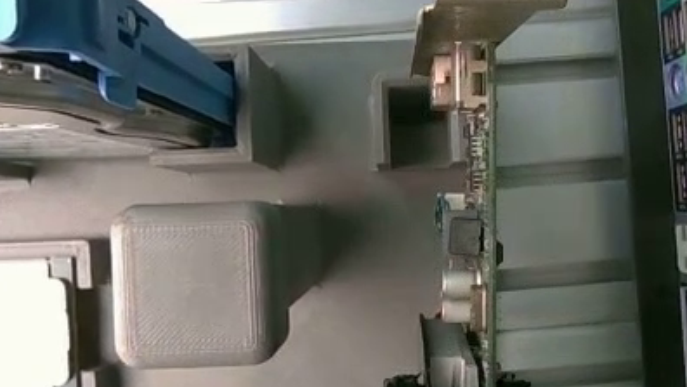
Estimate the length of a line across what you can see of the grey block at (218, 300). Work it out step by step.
Physical size ≈ 2.8 cm
Endpoints: (215, 203), (220, 364)
Size in pixels = √((220 - 215)² + (364 - 203)²) = 161 px
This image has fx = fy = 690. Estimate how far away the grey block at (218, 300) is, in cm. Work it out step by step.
Depth = focal length · physical size / size in pixels = 690 · 2.8 / 161 = 12.0 cm
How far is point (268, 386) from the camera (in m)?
0.259
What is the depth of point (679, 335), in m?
0.252
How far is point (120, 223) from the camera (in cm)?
11.9
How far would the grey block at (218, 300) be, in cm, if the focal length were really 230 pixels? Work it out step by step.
Depth = focal length · physical size / size in pixels = 230 · 2.8 / 161 = 4.0 cm
